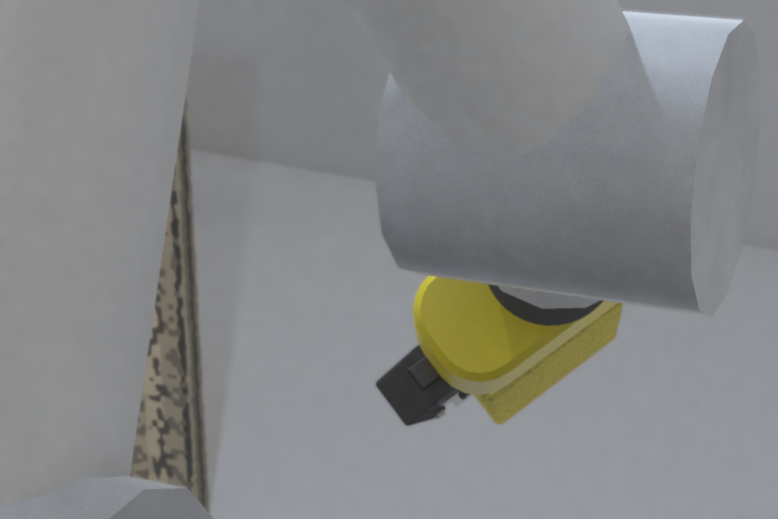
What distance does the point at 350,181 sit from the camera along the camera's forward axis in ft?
14.176

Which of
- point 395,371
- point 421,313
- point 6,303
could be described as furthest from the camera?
point 395,371

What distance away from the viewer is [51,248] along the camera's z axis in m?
0.342

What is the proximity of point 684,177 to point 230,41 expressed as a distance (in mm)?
4064

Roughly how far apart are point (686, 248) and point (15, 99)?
0.186 m

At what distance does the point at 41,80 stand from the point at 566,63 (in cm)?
15.3

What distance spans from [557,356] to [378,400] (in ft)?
7.727

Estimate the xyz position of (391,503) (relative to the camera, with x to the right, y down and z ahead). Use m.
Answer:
(0.003, 0.392, 2.686)

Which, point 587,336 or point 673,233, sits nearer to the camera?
point 673,233

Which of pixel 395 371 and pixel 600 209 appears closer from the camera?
pixel 600 209

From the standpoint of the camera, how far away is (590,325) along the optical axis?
2.297 ft

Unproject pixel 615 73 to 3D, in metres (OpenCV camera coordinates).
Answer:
(0.060, -0.049, 0.445)

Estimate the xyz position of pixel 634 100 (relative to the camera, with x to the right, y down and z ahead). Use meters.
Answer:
(0.065, -0.042, 0.440)

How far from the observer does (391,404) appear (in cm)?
66.2

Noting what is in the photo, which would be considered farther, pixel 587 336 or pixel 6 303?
pixel 587 336

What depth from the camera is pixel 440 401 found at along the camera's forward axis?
2.248 ft

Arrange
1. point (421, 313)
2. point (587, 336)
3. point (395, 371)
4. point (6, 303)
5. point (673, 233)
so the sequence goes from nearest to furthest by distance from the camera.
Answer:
point (6, 303), point (673, 233), point (421, 313), point (395, 371), point (587, 336)

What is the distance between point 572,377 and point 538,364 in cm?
246.6

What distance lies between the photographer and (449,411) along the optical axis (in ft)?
9.871

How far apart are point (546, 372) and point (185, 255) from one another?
5.846ft

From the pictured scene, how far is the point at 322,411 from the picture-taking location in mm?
3015

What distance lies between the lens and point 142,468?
263.0cm

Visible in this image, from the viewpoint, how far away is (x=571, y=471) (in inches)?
109.60
